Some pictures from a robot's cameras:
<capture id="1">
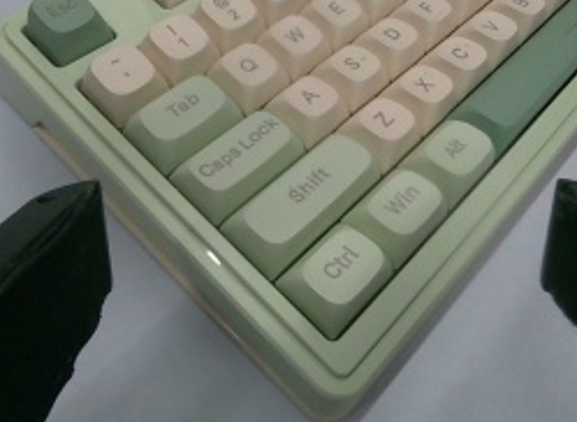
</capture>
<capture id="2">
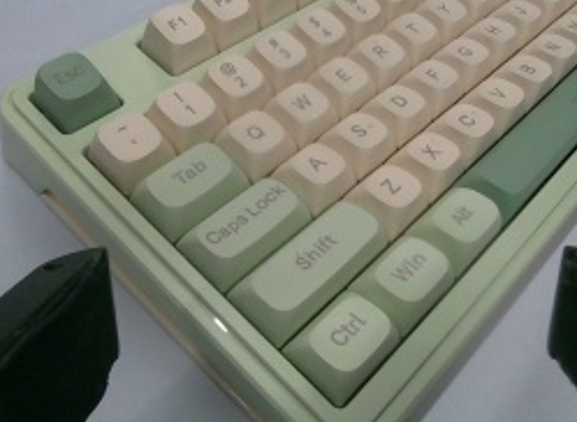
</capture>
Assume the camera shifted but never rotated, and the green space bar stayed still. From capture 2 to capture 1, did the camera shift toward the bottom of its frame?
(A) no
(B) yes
(B)
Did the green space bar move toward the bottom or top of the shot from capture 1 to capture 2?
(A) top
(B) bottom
(B)
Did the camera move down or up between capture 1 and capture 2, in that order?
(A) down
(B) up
(B)
